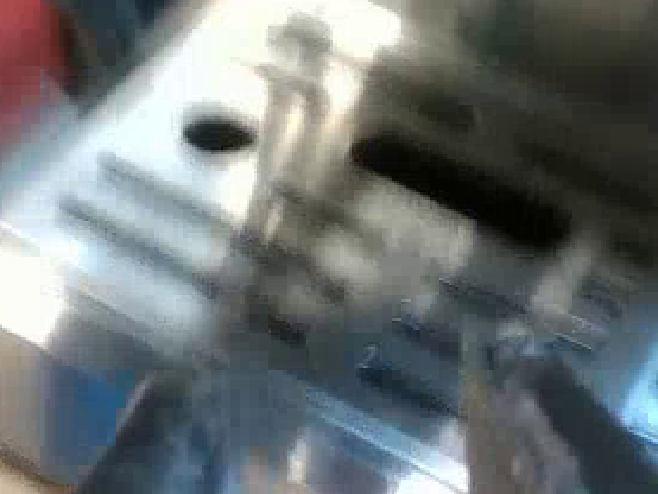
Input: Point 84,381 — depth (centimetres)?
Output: About 29.6 cm.
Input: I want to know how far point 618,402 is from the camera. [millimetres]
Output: About 289 mm.
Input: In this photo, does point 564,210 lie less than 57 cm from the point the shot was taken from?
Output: Yes.
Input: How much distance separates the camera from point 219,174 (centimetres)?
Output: About 32.4 cm.
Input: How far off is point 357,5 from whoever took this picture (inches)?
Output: About 14.6 in.
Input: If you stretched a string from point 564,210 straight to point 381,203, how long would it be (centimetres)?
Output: About 4.1 cm.
